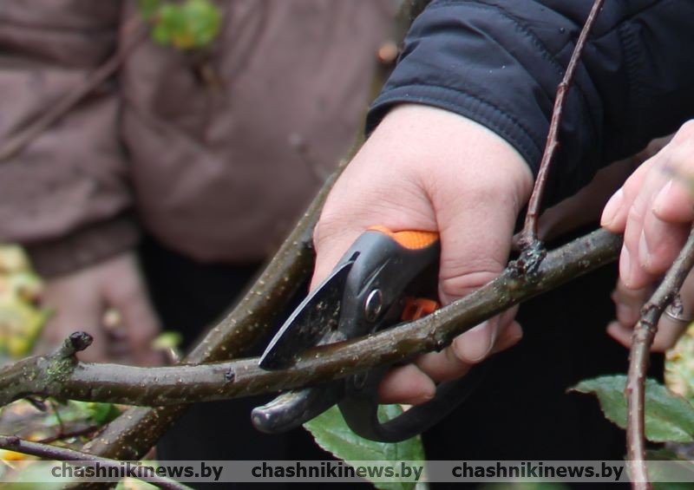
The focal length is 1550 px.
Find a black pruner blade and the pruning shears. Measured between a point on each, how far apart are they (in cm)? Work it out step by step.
Black pruner blade: at (309, 321), depth ~ 65.5 cm
Pruning shears: at (356, 313), depth ~ 66.7 cm
Difference in the image plane ~ 2.0 cm
Depth difference = 66.7 - 65.5 = 1.2 cm
Total distance = sqrt(difference in the image plane**2 + depth difference**2) = sqrt(2.0**2 + 1.2**2) = 2.3 cm
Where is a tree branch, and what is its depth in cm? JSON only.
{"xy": [226, 336], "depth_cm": 74.6}
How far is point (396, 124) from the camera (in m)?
0.703
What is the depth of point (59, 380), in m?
0.623
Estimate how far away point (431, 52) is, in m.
0.720
